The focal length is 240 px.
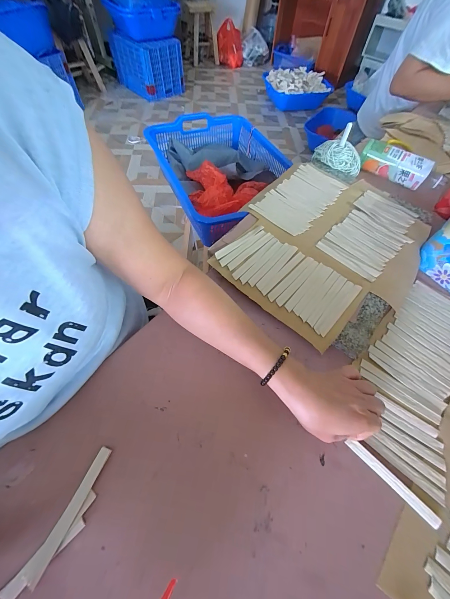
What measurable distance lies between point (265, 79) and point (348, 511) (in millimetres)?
2884

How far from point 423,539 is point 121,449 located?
358mm

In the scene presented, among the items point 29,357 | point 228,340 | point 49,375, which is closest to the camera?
point 29,357

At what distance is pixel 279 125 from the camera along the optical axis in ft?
6.529

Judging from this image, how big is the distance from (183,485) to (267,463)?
0.102m

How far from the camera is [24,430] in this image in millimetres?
304

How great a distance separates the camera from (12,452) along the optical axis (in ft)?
1.010

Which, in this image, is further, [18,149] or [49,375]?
[49,375]

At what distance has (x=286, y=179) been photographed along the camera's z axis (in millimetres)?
533

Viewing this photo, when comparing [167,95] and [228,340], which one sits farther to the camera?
[167,95]

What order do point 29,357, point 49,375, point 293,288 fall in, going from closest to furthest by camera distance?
point 29,357 < point 49,375 < point 293,288

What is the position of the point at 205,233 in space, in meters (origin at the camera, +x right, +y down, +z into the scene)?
(-0.056, -0.203, 0.725)

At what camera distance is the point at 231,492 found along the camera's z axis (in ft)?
0.963

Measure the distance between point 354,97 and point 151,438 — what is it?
280.4 centimetres

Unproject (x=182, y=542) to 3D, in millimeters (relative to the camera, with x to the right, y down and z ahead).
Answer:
(-43, 253, 273)

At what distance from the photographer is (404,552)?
0.275 meters

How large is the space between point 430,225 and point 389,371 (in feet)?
1.133

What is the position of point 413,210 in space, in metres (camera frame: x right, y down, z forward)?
(0.410, -0.195, 0.504)

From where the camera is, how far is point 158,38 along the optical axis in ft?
5.825

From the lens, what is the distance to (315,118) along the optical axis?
1867mm

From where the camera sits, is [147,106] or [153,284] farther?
[147,106]

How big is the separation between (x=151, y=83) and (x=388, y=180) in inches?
93.60

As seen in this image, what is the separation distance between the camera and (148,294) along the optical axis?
0.324m
